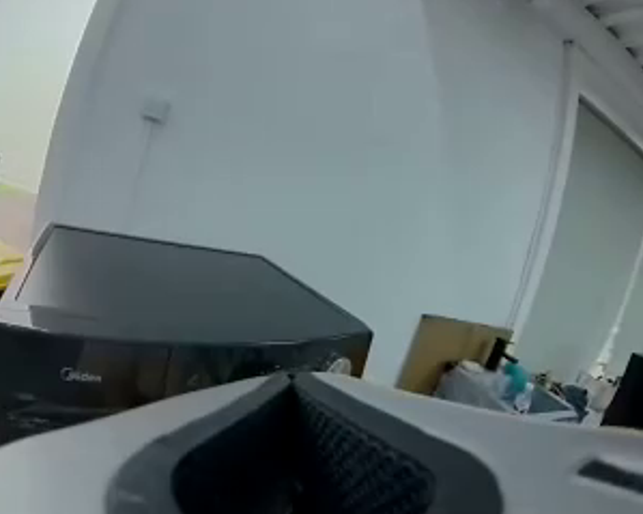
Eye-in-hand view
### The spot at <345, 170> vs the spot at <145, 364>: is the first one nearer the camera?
No.

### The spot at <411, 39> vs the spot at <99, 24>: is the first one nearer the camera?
No.

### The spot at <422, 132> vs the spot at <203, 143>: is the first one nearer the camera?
No.

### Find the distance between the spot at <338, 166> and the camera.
Approximately 1.27 m.

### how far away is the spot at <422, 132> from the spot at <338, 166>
~0.42 m

